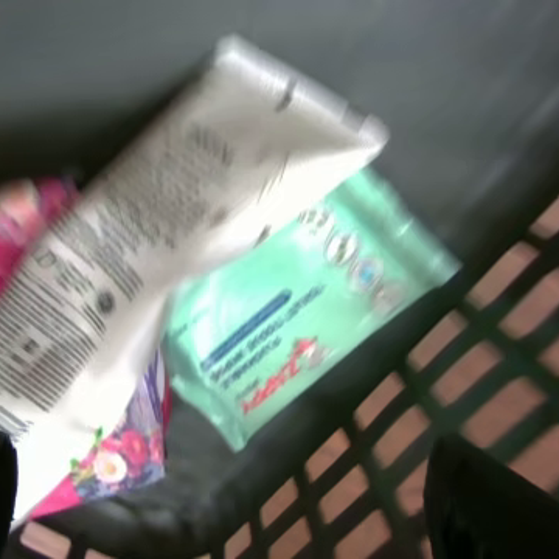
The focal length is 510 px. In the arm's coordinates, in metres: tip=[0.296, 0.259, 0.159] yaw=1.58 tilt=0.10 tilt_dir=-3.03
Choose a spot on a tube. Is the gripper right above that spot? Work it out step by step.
Tube: at (256, 142)
Where the gripper would land: (212, 267)
Gap right in the image ≈ 0.014 m
Gap up in the image ≈ 0.050 m
Image right, in the arm's axes = (cos(yaw), sin(yaw)) = (cos(1.58), sin(1.58)) = (-0.009, 1.000)
Image up, in the arm's axes = (-sin(yaw), cos(yaw)) = (-1.000, -0.009)
Move = gap right × image right + gap up × image up = 0.014 × (-0.009, 1.000) + 0.050 × (-1.000, -0.009) = (-0.050, 0.014) m
Target = tip + move = (0.296, 0.259) + (-0.050, 0.014) = (0.246, 0.273) m
Distance to move = √((-0.050)² + 0.014²) = 0.052 m
Lined up (within 0.02 m)? 0.052 ≥ 0.02, so no
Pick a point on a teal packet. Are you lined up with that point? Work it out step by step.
Teal packet: at (269, 319)
Where the gripper would land: (212, 267)
Gap right in the image ≈ 0.024 m
Gap up in the image ≈ -0.022 m
Image right, in the arm's axes = (cos(yaw), sin(yaw)) = (cos(1.58), sin(1.58)) = (-0.009, 1.000)
Image up, in the arm's axes = (-sin(yaw), cos(yaw)) = (-1.000, -0.009)
Move = gap right × image right + gap up × image up = 0.024 × (-0.009, 1.000) + (-0.022) × (-1.000, -0.009) = (0.022, 0.024) m
Target = tip + move = (0.296, 0.259) + (0.022, 0.024) = (0.318, 0.283) m
Distance to move = √(0.022² + 0.024²) = 0.033 m
Lined up (within 0.02 m)? 0.033 ≥ 0.02, so no
